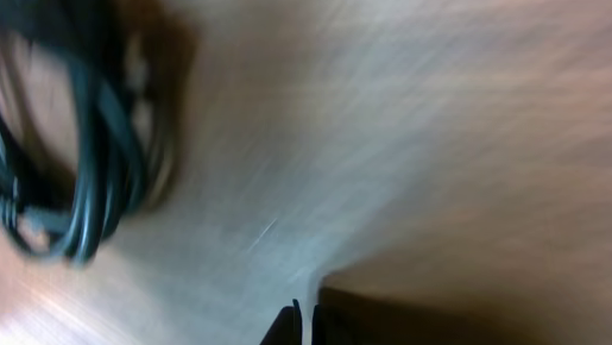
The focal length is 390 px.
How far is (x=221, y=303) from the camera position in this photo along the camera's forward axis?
4.82 inches

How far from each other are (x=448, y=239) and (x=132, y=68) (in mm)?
99

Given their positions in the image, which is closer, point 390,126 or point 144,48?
point 390,126

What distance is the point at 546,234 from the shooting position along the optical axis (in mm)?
60

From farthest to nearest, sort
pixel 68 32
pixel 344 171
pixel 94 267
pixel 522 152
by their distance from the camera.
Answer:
pixel 94 267
pixel 68 32
pixel 344 171
pixel 522 152

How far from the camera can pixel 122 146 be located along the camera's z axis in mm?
116

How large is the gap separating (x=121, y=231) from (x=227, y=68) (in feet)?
0.30

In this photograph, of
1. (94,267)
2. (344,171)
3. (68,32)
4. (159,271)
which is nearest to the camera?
(344,171)

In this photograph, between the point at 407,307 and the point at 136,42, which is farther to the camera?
the point at 136,42

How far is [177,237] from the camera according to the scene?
12.7cm

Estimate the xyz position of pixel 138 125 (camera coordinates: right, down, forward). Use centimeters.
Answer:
(-5.2, -1.5, 12.1)

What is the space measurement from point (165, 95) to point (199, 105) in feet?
0.04

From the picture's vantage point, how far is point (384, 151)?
0.241 ft

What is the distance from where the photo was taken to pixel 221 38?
90 millimetres

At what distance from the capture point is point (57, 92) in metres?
0.15

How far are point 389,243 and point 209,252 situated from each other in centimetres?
6.2

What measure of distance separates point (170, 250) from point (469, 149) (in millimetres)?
105

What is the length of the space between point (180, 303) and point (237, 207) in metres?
0.06

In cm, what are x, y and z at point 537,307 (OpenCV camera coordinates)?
(4.0, 2.3, 6.4)

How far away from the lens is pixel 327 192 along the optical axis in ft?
0.28

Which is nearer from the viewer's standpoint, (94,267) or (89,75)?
(89,75)

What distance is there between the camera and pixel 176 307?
0.14 meters

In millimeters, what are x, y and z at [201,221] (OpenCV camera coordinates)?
(-31, 15, 116)
